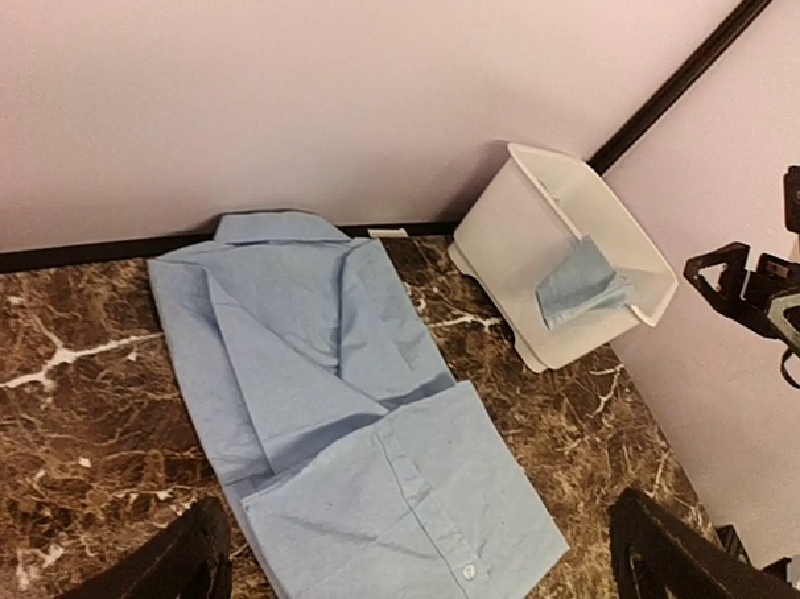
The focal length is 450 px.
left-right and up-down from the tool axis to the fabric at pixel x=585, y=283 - Right 18.0 centimetres, down 9.7 centimetres
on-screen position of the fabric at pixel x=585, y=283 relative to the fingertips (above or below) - Above
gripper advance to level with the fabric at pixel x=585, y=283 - 35.5 centimetres
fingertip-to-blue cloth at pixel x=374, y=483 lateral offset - Left 3.2 centimetres
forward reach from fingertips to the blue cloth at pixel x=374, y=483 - 17.1 centimetres
